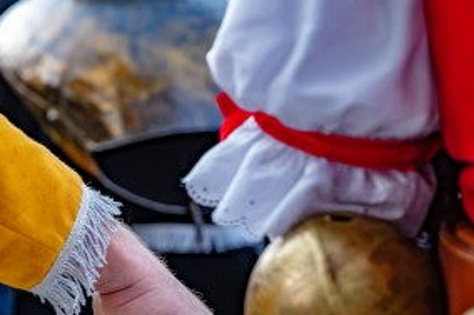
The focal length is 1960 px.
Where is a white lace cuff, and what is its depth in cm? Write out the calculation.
Position in the image: (299, 185)
Endpoints: (189, 175), (429, 199)
Apparent size = √((429 - 189)² + (199 - 175)²) = 241 px
Real size ≈ 15.7 cm
Depth = focal length · real size / apparent size = 1960 · 15.7 / 241 = 127.7 cm
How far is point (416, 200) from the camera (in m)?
1.287
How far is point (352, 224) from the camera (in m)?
1.237
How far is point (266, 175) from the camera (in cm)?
127.0
